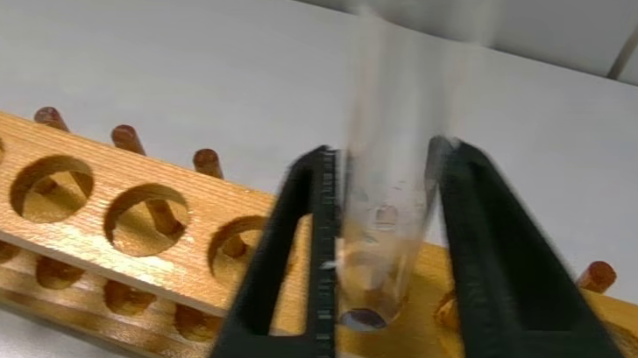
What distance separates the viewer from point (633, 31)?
0.279 meters

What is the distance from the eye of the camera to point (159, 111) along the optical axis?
0.956ft

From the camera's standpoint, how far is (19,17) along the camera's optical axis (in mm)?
335

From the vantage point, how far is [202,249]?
14.8cm

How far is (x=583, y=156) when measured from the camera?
274mm

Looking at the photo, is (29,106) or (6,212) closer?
(6,212)

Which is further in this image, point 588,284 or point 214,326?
point 214,326

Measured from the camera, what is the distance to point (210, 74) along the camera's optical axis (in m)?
0.307

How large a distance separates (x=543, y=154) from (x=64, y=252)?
0.218 metres

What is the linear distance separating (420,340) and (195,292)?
5.6 centimetres

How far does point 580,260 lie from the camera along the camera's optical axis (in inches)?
9.48

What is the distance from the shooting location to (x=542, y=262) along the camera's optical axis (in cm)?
9.7

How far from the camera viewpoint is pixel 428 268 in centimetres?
14.3

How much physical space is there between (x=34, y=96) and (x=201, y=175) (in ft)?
0.604

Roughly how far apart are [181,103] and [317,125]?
0.232 feet

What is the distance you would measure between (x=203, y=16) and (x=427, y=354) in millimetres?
261

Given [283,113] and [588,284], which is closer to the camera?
[588,284]

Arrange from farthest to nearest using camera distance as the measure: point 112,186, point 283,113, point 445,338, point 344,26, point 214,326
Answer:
point 344,26
point 283,113
point 214,326
point 112,186
point 445,338

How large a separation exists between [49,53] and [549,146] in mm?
269

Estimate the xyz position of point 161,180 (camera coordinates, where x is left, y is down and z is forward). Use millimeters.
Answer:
(43, 1, 159)

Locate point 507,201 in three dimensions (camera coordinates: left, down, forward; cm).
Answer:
(-3.7, 0.4, 10.9)

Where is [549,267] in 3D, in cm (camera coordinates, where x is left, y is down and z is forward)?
(-3.9, 1.5, 9.5)

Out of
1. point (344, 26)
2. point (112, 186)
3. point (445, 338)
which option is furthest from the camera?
point (344, 26)
